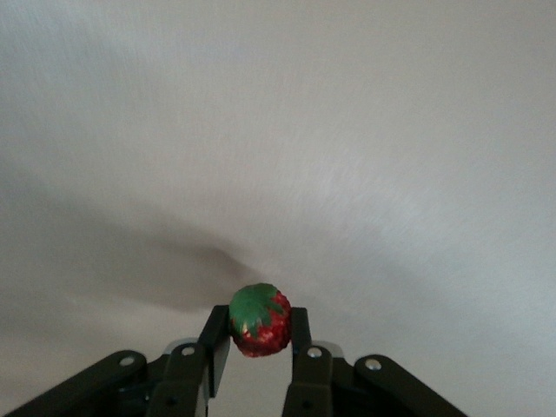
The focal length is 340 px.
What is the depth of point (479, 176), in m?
0.200
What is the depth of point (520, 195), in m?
0.210
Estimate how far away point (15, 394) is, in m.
0.166
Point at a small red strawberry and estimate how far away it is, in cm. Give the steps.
Location: (260, 321)
Endpoints: (260, 283), (260, 356)
Apparent span = 356 - 283 = 73 px
True span ≈ 3.0 cm
Distance from the camera = focal length × true span / apparent span = 340 × 3.0 / 73 = 14.0 cm
